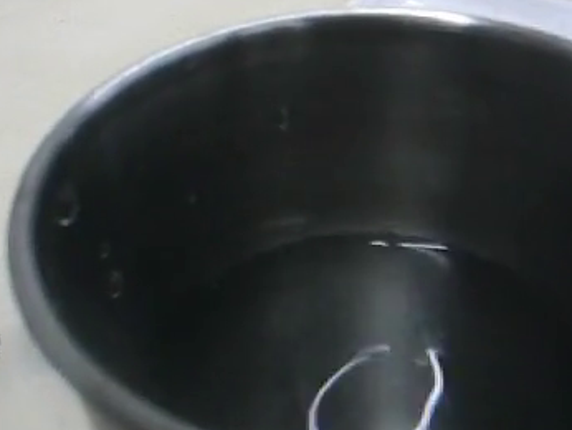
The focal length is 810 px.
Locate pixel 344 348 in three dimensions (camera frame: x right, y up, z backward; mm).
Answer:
(10, -23, -145)

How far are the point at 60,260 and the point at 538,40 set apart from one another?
0.08 metres

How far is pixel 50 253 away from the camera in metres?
0.10

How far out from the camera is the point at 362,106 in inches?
5.62

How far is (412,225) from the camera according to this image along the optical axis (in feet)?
0.49

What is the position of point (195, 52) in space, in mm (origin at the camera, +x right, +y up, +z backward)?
(-15, 26, -130)

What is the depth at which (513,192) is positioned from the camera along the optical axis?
138mm

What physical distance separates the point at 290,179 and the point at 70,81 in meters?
0.28

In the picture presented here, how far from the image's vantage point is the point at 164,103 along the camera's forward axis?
0.421 ft

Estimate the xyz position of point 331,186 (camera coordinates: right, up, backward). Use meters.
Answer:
(0.008, 0.005, -0.149)

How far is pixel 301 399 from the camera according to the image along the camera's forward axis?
0.14 meters

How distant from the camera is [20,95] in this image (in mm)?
391

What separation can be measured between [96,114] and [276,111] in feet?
0.12

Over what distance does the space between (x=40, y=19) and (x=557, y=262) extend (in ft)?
1.27

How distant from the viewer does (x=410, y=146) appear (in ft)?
0.47

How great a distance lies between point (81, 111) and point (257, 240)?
46mm

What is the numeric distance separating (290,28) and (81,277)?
0.05 meters

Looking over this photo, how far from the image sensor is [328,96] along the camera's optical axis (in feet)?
0.47
